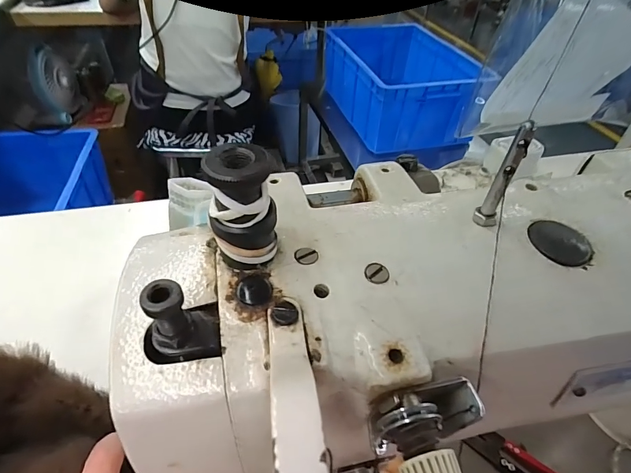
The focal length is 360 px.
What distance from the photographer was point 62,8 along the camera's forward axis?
116.4cm

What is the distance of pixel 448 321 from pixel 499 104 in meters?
0.498

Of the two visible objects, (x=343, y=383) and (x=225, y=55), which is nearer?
(x=343, y=383)

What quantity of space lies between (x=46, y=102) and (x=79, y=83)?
22.4 cm

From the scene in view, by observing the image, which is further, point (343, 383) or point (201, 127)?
point (201, 127)

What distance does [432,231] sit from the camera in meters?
0.131

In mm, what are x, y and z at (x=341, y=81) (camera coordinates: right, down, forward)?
(90, -532, 1219)

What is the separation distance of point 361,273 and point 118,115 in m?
1.566

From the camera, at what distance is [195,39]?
980 mm

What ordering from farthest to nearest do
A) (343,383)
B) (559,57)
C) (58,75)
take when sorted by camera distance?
(58,75)
(559,57)
(343,383)

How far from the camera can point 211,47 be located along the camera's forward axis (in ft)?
3.292

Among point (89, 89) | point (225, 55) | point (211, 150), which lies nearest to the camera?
point (225, 55)

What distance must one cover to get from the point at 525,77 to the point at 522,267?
0.475 metres

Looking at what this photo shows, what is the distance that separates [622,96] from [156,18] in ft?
3.408

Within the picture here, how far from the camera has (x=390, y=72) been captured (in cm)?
148.0

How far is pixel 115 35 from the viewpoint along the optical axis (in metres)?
2.225

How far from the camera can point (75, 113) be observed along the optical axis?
1.317 metres

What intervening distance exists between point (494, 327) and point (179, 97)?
113.0cm

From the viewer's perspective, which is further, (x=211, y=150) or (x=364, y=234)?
(x=211, y=150)

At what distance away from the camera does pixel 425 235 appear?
129mm

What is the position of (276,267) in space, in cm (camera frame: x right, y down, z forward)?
(-1.3, 1.0, 11.5)

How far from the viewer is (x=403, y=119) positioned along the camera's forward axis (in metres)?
1.017

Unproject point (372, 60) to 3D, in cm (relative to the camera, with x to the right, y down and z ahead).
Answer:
(23.4, -72.4, 146.9)
